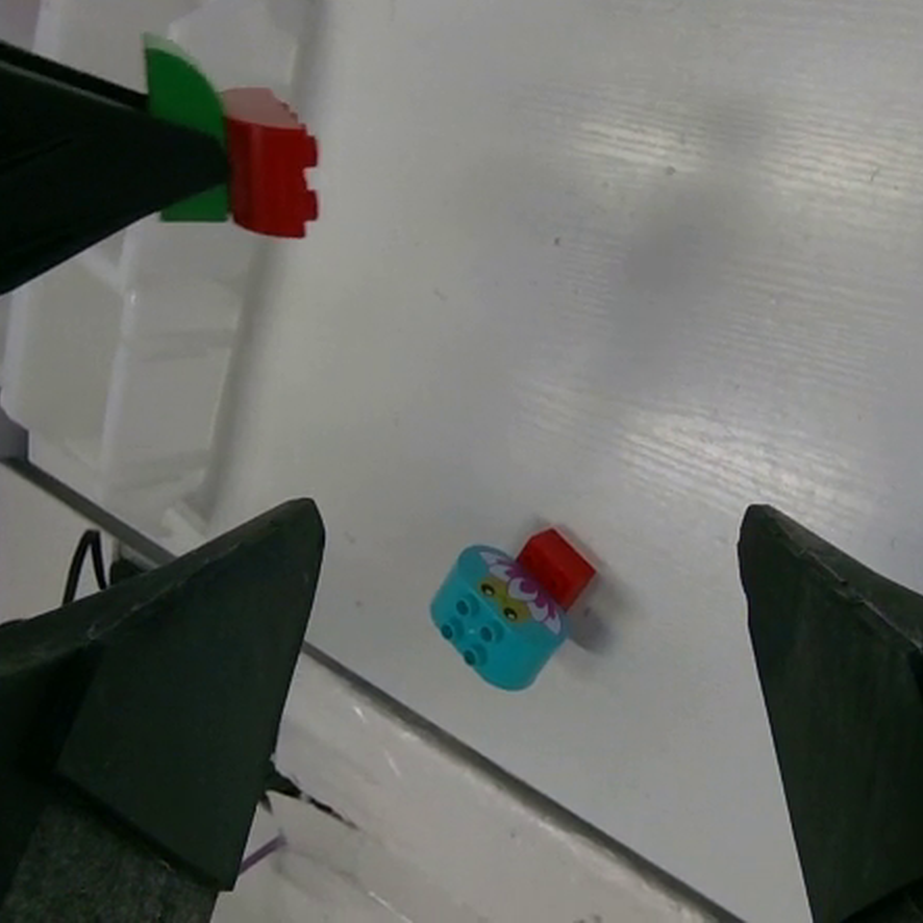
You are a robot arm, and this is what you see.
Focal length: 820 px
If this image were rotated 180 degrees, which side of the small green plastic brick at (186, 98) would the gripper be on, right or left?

left

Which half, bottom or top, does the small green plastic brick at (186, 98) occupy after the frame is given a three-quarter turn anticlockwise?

top

